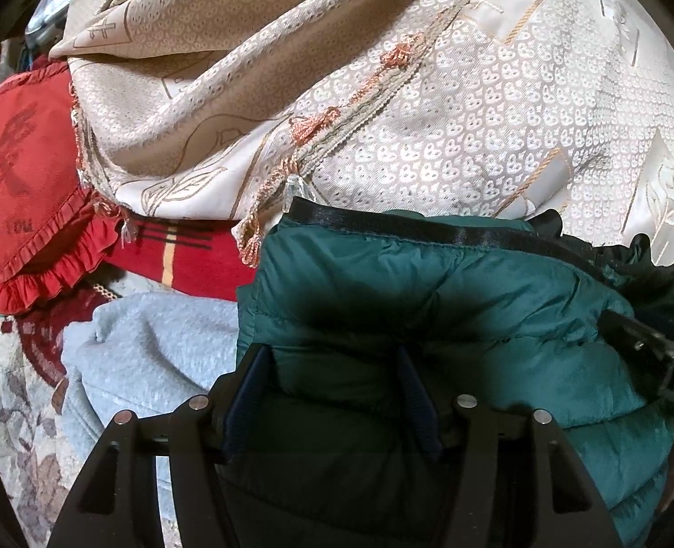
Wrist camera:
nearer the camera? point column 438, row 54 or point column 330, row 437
Point column 330, row 437 is closer to the camera.
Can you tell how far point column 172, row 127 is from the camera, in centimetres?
Maybe 15 cm.
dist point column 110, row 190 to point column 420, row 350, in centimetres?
The distance is about 26 cm.
